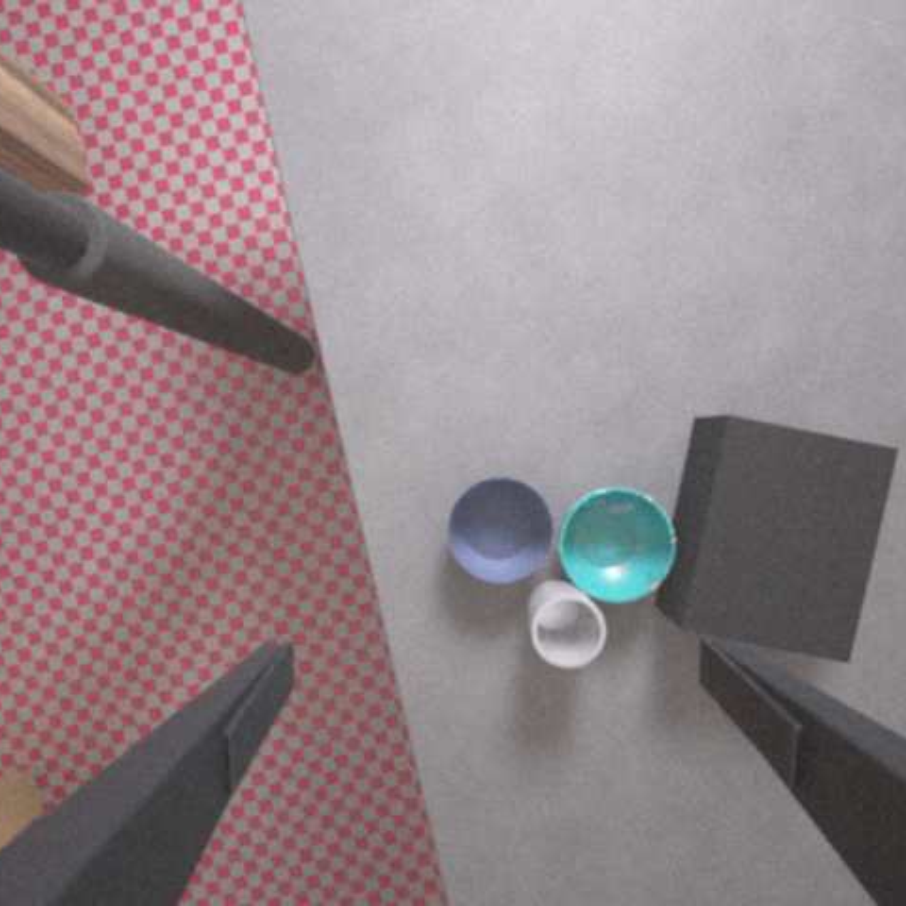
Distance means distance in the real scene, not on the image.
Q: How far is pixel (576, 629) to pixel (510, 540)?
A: 10.4 cm
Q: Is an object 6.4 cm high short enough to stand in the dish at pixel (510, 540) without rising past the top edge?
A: nope
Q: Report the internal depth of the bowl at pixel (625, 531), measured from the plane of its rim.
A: 3.6 cm
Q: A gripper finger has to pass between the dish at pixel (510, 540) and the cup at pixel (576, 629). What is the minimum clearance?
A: 2.1 cm
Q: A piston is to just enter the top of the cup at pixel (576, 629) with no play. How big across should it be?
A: 5.5 cm
